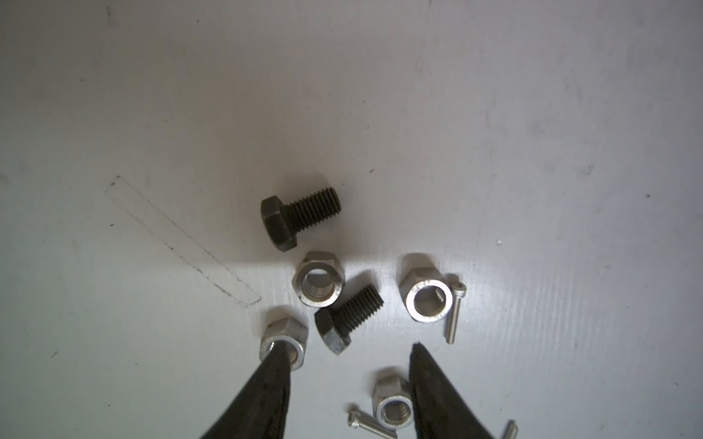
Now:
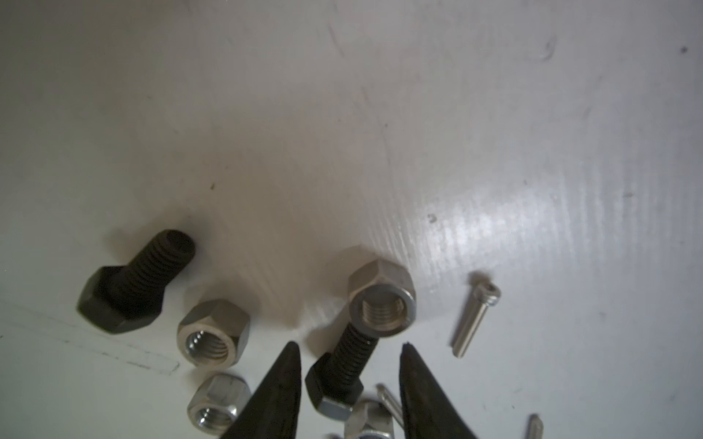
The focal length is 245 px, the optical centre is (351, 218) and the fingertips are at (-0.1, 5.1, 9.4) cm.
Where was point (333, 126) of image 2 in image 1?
[465, 163]
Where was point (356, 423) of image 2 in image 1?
[390, 389]
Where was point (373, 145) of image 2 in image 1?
[483, 183]
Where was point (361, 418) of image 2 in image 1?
[395, 387]
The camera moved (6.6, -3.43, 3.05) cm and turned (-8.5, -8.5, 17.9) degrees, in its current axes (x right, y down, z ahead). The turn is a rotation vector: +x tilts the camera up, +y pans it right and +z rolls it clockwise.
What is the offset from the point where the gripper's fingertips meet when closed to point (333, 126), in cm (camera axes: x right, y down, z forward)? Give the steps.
Same point in image 1: (465, 163)
Lens distortion: small
Corrected for the turn = (465, 163) rotated by (8.5, 8.5, -17.9) degrees = (488, 73)
Shift in x = 488 - 333 = 155 px
Pixels from centre = 488 - 351 = 137 px
Depth = (focal length · move right - pixels from centre · move ahead) / shift = (245 · 6.6 - 137 · 3.05) / 155 = (1617 - 417.85) / 155 = 1199.15 / 155 = 7.7 cm
Right of the camera ≈ -0.6 cm
Down from the camera ≈ -2.7 cm
Offset = (right, down, depth) - fingertips = (-0.6, -2.7, 7.7) - (-0.1, 5.1, 9.4) = (-0.5, -7.8, -1.7) cm
Between the fingers? no
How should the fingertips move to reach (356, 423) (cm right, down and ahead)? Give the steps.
Same point in image 1: (390, 389)
Lens distortion: small
Corrected for the turn = (390, 389) rotated by (8.5, 8.5, -17.9) degrees = (467, 322)
Shift in x = 467 - 356 = 111 px
Pixels from centre = 467 - 351 = 116 px
Depth = (focal length · move right - pixels from centre · move ahead) / shift = (245 · 6.6 - 116 · 3.05) / 111 = (1617 - 353.8) / 111 = 1263.2 / 111 = 11.4 cm
Right of the camera ≈ 0.2 cm
Down from the camera ≈ 8.9 cm
Offset = (right, down, depth) - fingertips = (0.2, 8.9, 11.4) - (-0.1, 5.1, 9.4) = (0.3, 3.8, 2.0) cm
Between the fingers? no
